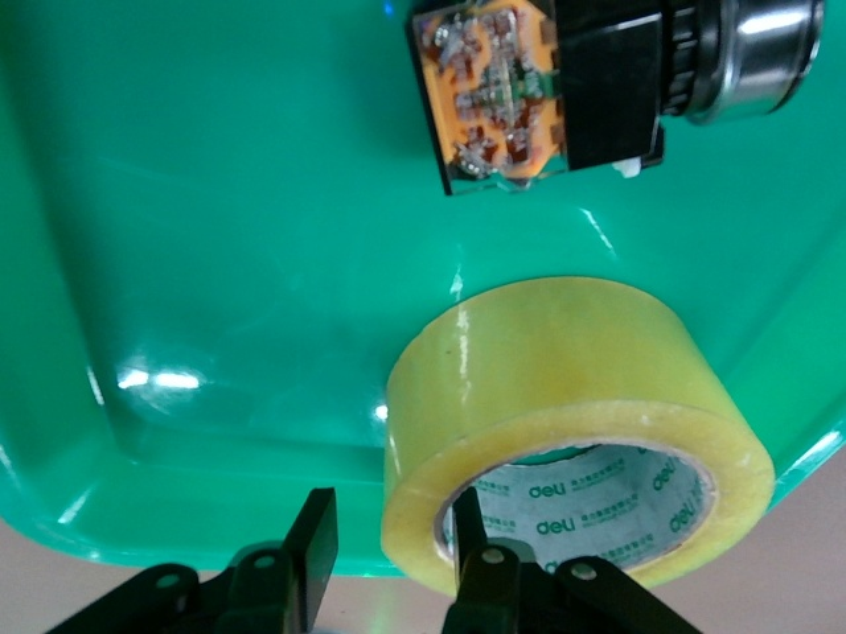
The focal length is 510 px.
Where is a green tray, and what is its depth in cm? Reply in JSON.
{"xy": [233, 237], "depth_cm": 13.5}
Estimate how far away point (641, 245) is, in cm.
14.2
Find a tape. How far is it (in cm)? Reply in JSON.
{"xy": [559, 395], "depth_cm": 12.1}
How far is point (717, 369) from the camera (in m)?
0.176
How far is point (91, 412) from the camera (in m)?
0.169
